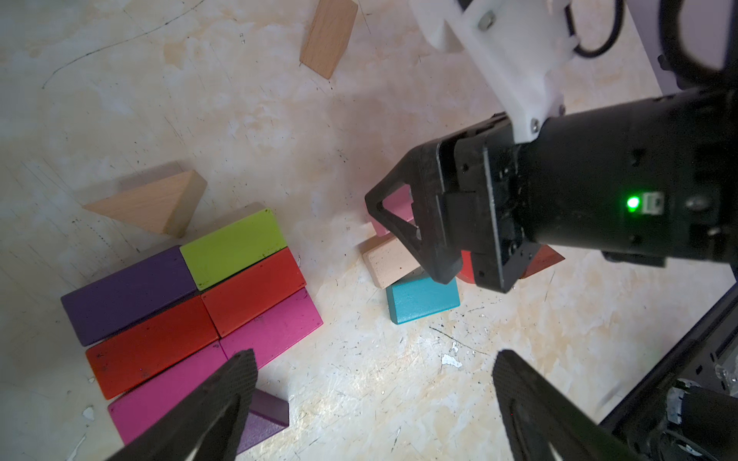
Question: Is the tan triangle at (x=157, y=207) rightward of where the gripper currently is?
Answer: No.

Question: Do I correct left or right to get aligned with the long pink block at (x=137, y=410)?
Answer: left

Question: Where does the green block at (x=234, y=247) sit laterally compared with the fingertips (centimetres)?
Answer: left by 9

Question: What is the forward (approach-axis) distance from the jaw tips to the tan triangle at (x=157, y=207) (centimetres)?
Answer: 8

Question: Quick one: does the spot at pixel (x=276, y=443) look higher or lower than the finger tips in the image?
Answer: Lower.

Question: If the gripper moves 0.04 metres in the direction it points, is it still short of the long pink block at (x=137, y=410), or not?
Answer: No.

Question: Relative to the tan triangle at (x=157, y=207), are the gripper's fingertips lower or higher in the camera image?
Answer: Lower.

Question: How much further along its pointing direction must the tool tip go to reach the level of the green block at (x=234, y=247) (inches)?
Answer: 3

